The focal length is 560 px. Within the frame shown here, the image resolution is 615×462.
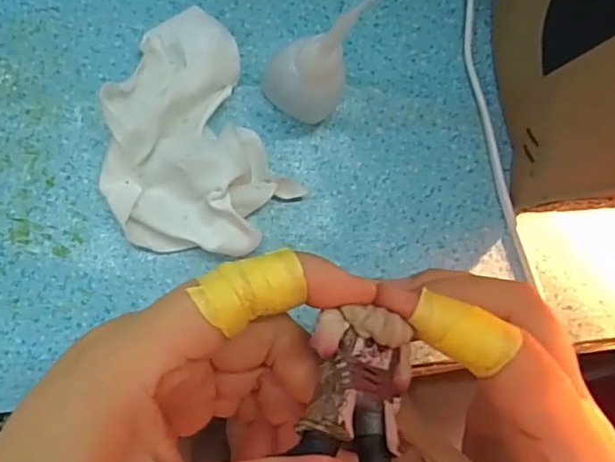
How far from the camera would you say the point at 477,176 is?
27.7 cm

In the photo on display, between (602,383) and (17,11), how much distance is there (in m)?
1.07

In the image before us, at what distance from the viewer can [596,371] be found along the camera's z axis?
104.8 cm

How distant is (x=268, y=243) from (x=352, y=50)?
102 mm

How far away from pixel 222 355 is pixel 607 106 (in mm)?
158

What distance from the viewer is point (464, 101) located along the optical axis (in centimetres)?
27.9

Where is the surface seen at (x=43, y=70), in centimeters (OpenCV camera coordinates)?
(-12.0, -7.3, 24.2)

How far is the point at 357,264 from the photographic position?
0.26 meters

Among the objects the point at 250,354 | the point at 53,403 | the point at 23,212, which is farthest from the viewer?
the point at 23,212

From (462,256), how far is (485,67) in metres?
0.10

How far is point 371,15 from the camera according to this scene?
274mm

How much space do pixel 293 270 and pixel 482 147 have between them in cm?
16.4

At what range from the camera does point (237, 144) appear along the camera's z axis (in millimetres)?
232

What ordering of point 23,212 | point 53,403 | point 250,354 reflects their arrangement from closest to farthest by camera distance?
point 53,403
point 250,354
point 23,212

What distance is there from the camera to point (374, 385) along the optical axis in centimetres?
15.6

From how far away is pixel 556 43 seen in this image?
0.751ft

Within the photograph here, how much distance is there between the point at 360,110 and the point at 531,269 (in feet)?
0.36

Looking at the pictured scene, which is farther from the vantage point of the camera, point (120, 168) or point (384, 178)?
point (384, 178)

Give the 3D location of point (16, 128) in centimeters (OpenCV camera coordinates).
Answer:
(-12.9, -4.6, 23.7)

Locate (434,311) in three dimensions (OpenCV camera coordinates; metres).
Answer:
(0.035, 0.022, 0.161)

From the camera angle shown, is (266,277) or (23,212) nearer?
(266,277)

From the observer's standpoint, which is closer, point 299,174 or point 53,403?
point 53,403

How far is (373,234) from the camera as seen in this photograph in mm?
265
